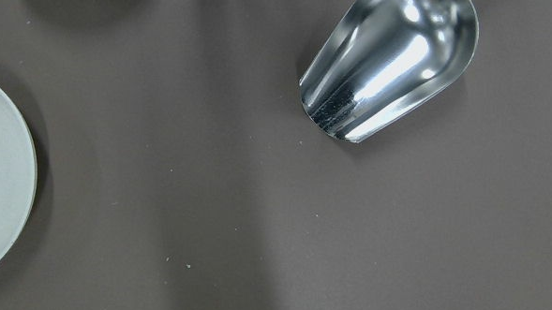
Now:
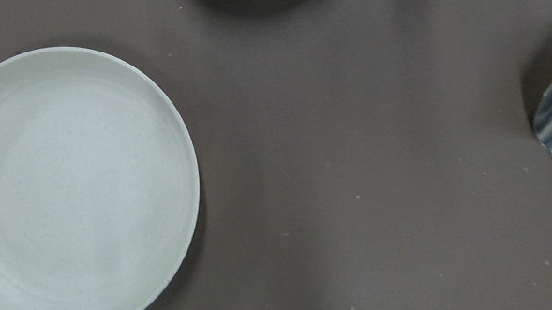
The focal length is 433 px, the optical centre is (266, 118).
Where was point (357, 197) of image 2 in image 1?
[171, 170]
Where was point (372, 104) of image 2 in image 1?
[182, 95]
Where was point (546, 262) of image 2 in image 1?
[317, 215]
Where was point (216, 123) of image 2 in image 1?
[59, 115]
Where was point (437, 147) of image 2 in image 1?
[232, 128]
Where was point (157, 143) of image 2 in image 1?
[12, 134]
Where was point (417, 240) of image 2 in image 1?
[218, 202]
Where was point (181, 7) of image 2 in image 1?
[29, 21]
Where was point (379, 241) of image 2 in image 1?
[188, 204]
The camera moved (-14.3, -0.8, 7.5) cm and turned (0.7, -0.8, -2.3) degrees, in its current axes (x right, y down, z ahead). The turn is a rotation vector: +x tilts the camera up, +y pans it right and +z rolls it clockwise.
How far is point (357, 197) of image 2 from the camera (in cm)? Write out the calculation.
Match in image 1: (171, 170)
Lens distortion: small
Corrected for the turn = (171, 170) rotated by (-0.7, 0.8, 2.3) degrees = (175, 171)
Shift in x = 175 − 357 = -182 px
Pixels from centre = 175 − 266 = -91 px
Depth = (focal length × move right − pixels from centre × move ahead) ÷ shift = (433 × (-14.3) − (-91) × 7.5) ÷ (-182) = (-6191.9 − (-682.5)) ÷ (-182) = -5509.4 ÷ (-182) = 30.3 cm
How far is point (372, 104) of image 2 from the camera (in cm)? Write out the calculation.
Match in image 1: (182, 95)
Lens distortion: small
Corrected for the turn = (182, 95) rotated by (-0.7, 0.8, 2.3) degrees = (189, 97)
Shift in x = 189 − 372 = -183 px
Pixels from centre = 189 − 266 = -77 px
Depth = (focal length × move right − pixels from centre × move ahead) ÷ shift = (433 × (-14.3) − (-77) × 7.5) ÷ (-183) = (-6191.9 − (-577.5)) ÷ (-183) = -5614.4 ÷ (-183) = 30.7 cm
